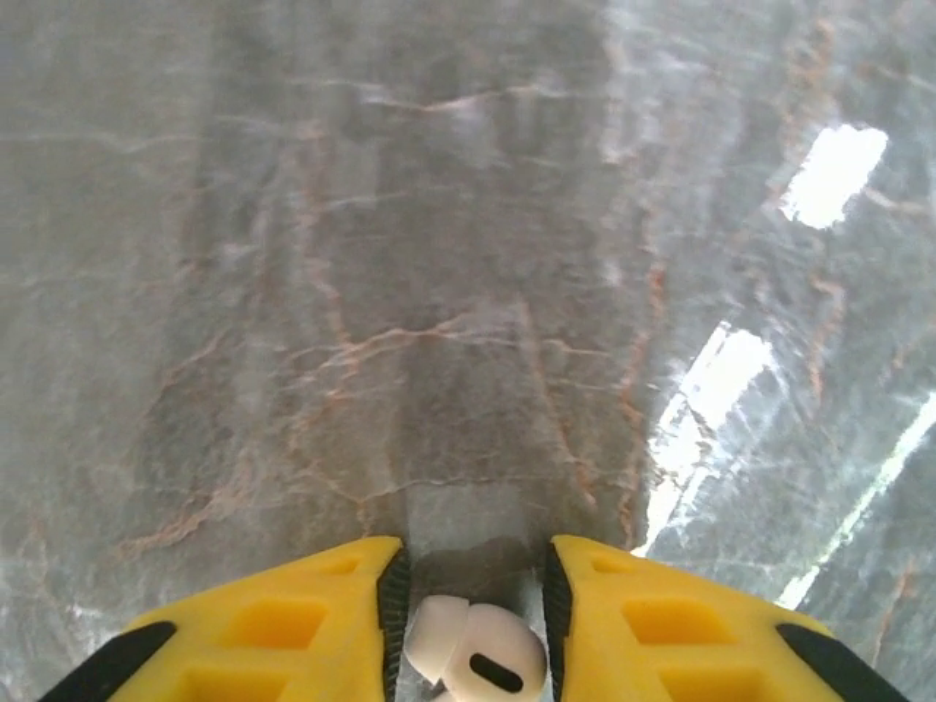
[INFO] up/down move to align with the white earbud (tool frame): down 0.3 in
